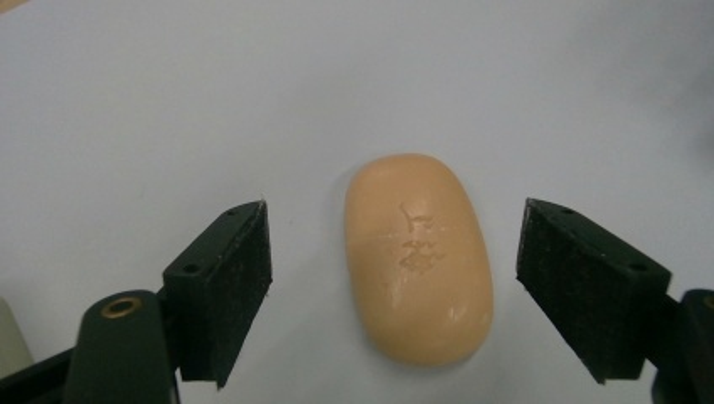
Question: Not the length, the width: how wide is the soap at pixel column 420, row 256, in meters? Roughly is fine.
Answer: 0.06m

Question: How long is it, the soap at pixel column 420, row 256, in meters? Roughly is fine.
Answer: 0.09m

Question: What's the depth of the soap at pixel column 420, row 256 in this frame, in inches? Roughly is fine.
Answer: 6in

